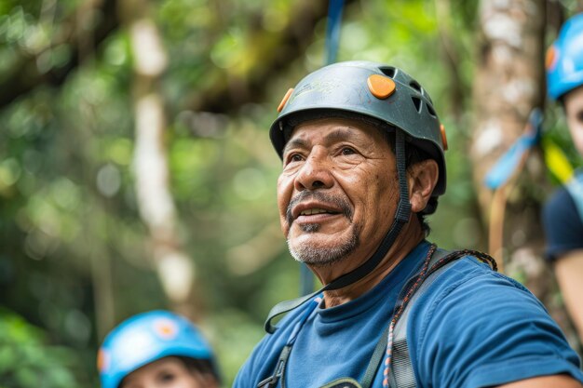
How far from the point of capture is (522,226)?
4141 mm

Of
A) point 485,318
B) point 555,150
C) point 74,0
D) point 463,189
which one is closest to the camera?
point 485,318

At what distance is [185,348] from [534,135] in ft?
6.91

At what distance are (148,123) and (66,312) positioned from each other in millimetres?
3505

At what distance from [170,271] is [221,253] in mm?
6914

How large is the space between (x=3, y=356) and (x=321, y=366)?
3757 mm

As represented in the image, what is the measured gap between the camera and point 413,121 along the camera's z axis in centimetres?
270

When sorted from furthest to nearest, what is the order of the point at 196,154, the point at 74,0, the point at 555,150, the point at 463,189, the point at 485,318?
the point at 196,154
the point at 74,0
the point at 463,189
the point at 555,150
the point at 485,318

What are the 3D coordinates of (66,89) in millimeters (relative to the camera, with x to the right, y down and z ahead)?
(-2156, -1000, 7676)

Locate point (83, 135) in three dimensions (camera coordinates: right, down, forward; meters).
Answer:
(-2.02, -0.57, 7.77)

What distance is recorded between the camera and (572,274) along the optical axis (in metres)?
3.43

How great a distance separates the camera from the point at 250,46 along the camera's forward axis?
7.33 meters

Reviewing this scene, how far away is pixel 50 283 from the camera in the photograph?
8.57 meters

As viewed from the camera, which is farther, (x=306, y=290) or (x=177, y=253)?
(x=177, y=253)

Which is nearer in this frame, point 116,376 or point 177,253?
point 116,376

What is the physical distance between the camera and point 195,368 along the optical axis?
4.23 meters

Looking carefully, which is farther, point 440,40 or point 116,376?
point 440,40

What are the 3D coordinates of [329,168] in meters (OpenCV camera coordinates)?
(0.13, -0.08, 2.68)

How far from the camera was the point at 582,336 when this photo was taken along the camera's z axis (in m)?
3.50

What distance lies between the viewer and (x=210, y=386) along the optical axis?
425cm

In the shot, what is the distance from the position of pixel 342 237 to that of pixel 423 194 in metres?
0.39

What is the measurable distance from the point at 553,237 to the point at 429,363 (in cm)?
165

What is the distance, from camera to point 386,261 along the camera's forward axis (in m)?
2.68
